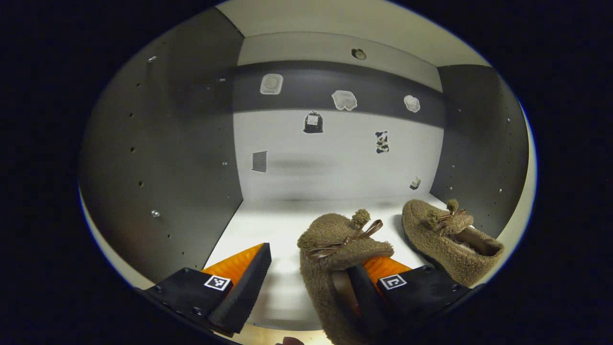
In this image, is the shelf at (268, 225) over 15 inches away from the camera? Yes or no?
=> No.
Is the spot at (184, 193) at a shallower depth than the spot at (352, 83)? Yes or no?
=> Yes.
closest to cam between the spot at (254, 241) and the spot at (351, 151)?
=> The spot at (254, 241).
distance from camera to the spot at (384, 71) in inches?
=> Approx. 9.5 inches.
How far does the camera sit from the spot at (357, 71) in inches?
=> Approx. 9.6 inches.
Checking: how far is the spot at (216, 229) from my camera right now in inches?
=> Approx. 8.5 inches.
